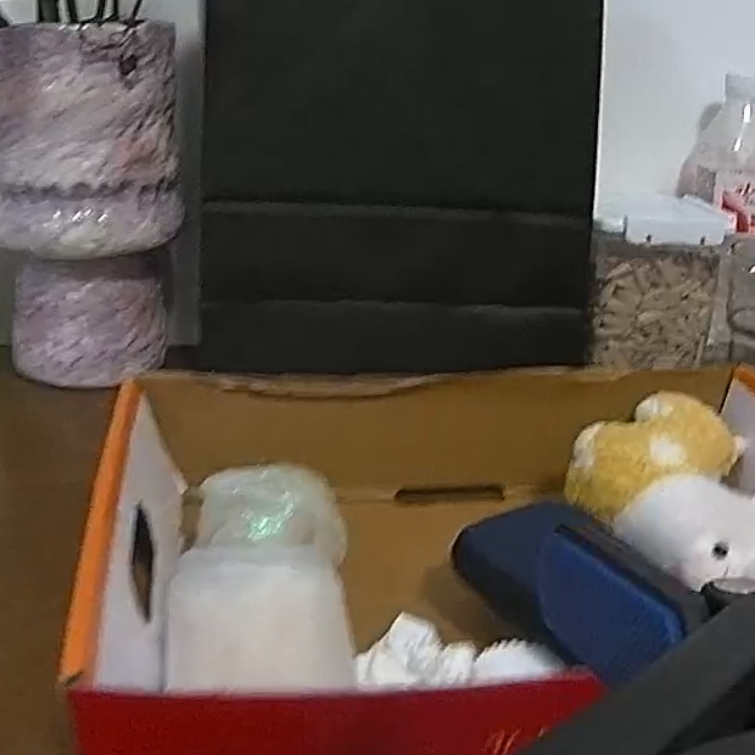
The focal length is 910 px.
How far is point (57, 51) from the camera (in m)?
0.530
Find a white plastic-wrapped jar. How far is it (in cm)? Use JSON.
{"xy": [256, 591], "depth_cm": 32.1}
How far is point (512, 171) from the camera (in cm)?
56.0
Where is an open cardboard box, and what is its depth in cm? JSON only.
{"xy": [335, 725], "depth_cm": 22.9}
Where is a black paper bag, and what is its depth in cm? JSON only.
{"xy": [402, 128], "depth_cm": 55.9}
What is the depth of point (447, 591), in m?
0.387
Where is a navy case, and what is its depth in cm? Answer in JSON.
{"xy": [505, 554], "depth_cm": 33.8}
